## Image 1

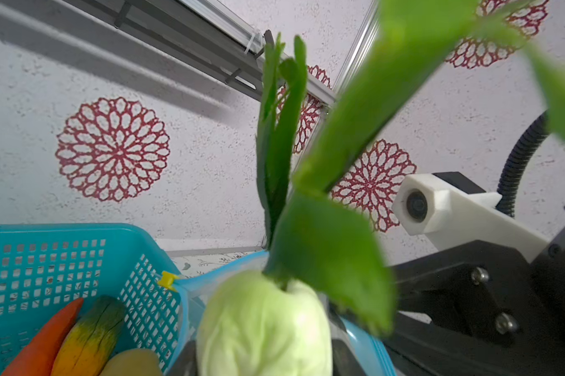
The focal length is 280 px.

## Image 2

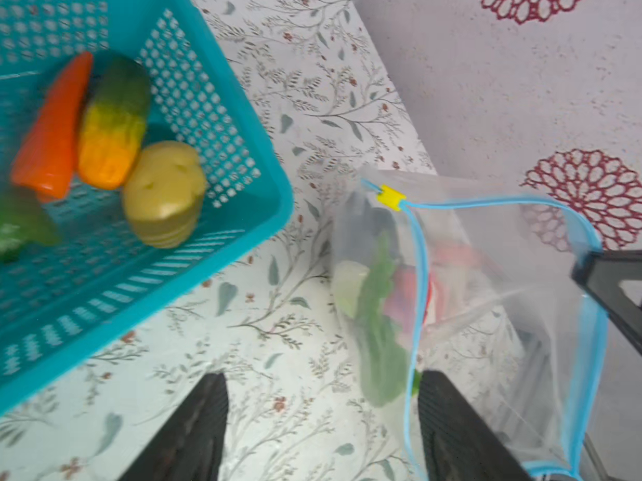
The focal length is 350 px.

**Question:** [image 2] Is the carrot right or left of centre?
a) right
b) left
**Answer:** b)

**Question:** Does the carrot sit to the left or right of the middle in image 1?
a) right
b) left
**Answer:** b)

